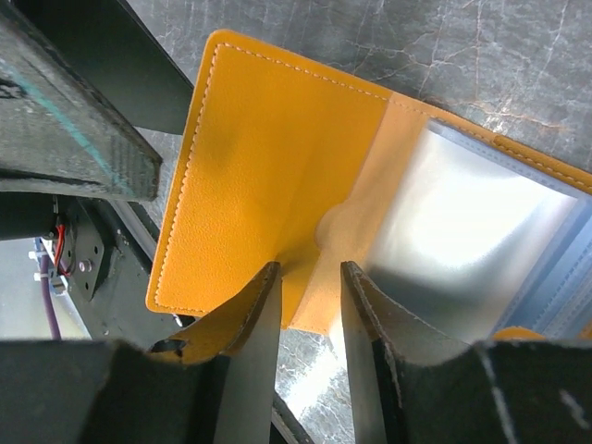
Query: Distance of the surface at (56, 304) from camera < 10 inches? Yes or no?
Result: No
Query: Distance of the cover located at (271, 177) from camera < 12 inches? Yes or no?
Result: Yes
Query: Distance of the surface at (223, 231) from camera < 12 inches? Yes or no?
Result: Yes
